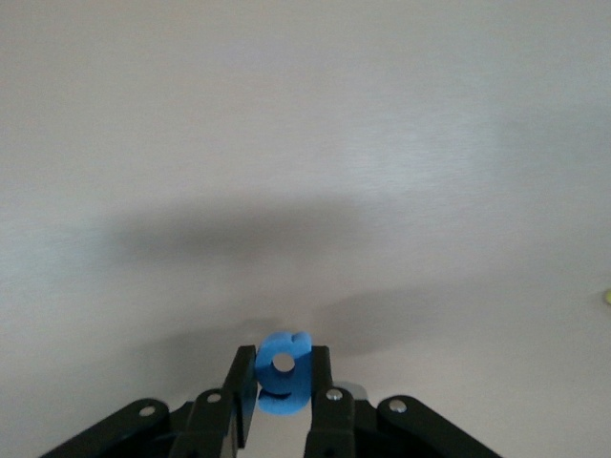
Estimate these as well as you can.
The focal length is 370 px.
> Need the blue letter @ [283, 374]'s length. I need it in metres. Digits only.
0.032
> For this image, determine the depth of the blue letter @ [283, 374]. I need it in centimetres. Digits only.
14.3
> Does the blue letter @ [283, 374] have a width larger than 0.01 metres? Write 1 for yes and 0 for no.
1
